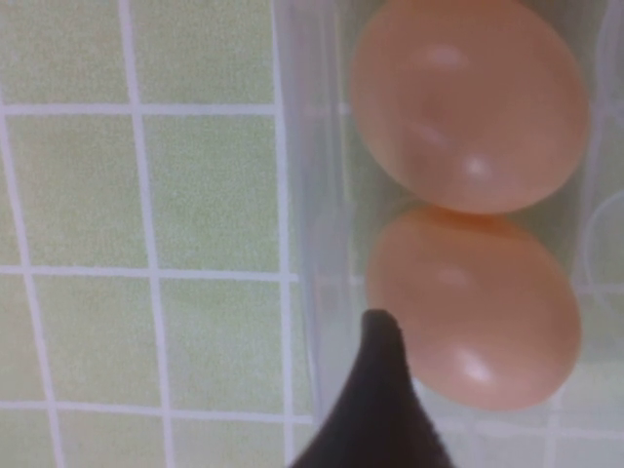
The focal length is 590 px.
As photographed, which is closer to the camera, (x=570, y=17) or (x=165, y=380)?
(x=570, y=17)

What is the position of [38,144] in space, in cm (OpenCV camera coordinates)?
(-7.7, -2.8, 17.2)

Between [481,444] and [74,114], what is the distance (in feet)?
0.515

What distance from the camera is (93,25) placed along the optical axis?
0.160 m

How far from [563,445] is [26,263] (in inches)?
6.86

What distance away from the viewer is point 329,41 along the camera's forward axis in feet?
0.501

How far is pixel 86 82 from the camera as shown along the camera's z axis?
165 millimetres

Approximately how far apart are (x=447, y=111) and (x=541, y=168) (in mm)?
23

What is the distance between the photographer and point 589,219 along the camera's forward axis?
6.21 inches

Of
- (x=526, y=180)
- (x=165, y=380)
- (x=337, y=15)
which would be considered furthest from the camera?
(x=165, y=380)

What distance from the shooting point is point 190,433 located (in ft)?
0.645

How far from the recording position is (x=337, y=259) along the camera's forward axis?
171 mm

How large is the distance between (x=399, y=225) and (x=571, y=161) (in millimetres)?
40

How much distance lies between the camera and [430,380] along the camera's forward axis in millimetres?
140

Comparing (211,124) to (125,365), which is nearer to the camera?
(211,124)

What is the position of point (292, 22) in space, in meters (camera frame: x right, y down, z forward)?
(-0.003, -0.056, 0.152)

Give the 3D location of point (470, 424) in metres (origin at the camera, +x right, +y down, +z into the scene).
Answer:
(0.051, 0.057, 0.184)

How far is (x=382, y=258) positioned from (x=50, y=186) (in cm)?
10.2

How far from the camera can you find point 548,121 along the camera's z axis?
0.118 meters

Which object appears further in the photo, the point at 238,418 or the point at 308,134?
the point at 238,418

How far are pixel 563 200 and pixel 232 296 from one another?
0.319ft

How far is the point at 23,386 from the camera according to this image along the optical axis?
19.9 centimetres

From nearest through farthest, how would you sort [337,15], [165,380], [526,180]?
[526,180]
[337,15]
[165,380]
